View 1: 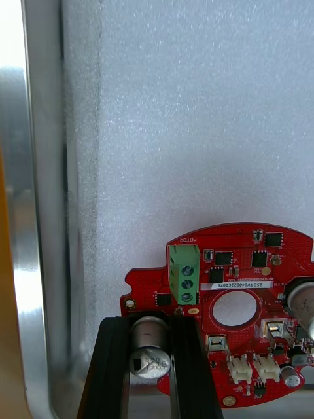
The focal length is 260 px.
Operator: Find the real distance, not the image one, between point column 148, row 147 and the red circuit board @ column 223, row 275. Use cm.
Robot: 6.1 cm
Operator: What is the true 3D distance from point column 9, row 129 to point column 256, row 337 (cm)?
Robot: 12.9 cm
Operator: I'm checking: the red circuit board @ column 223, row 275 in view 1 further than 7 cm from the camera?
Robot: yes
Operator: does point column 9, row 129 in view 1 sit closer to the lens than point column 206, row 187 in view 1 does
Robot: yes
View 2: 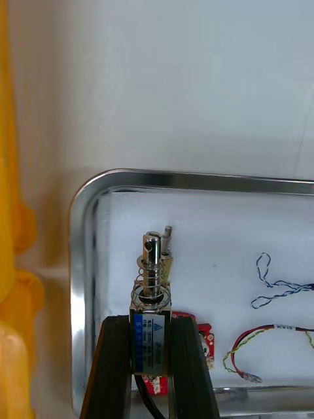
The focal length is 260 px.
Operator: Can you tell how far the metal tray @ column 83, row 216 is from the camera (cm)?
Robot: 18.3 cm
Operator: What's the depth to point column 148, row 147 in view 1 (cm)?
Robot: 10.9 cm
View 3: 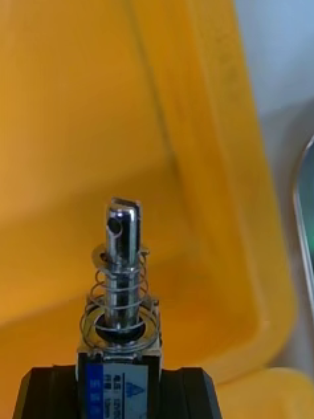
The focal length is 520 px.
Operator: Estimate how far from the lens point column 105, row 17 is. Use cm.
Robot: 21.4 cm
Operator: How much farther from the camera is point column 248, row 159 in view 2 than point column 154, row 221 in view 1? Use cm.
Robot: 9.6 cm
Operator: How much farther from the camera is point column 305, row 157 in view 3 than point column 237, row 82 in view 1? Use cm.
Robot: 13.6 cm
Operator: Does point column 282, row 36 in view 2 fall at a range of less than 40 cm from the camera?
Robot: yes
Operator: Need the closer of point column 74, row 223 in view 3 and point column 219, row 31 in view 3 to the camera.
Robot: point column 219, row 31 in view 3
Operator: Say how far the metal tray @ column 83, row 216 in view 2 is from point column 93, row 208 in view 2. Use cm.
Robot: 1.4 cm
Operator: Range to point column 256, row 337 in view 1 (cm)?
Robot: 11.3 cm
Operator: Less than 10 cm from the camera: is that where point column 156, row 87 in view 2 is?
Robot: no
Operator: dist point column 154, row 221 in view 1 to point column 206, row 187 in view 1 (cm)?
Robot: 2.9 cm
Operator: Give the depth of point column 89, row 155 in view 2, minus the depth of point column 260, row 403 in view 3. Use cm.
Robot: -4.4 cm
